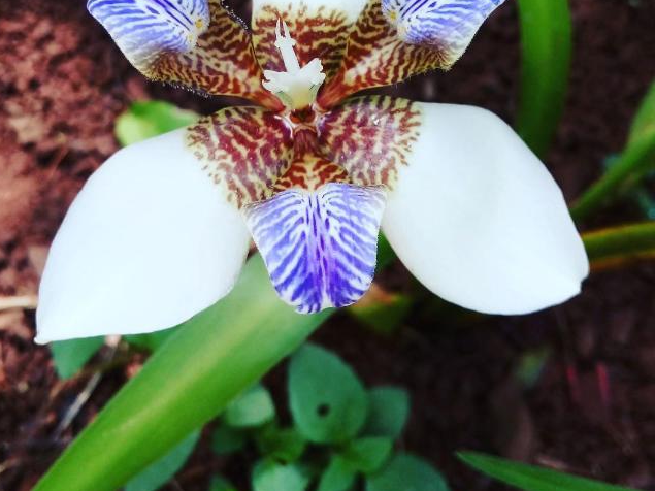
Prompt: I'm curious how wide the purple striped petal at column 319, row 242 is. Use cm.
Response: 1.8 cm

